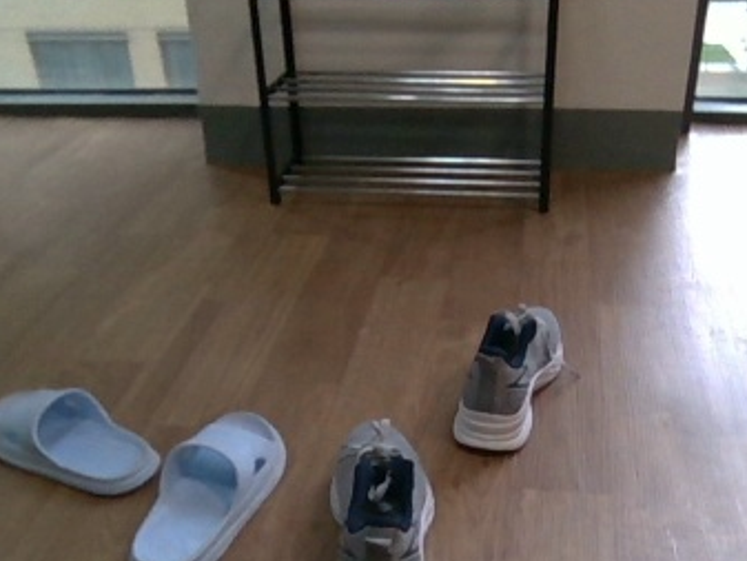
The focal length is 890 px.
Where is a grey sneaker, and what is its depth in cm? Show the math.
Pixel: (519, 351)
Edge pixels: (485, 448), (539, 307)
Size in pixels = sqrt((539 - 485)^2 + (448 - 307)^2) = 151 px
Actual size: about 17.8 cm
Distance = focal length * actual size / size in pixels = 890 * 17.8 / 151 = 104.9 cm
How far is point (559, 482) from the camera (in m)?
0.933
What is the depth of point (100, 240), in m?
1.499
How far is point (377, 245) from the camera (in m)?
1.463
